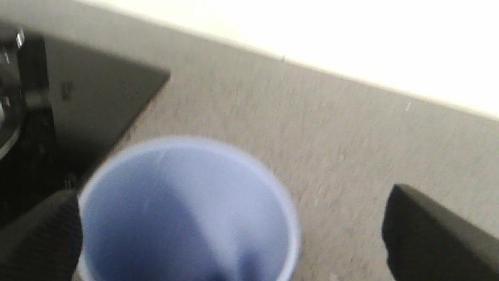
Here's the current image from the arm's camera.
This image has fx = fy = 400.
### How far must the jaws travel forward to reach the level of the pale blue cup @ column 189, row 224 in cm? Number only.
7.8

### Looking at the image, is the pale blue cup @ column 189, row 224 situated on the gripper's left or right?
left

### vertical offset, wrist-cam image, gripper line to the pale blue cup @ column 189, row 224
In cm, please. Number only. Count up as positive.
-6.1

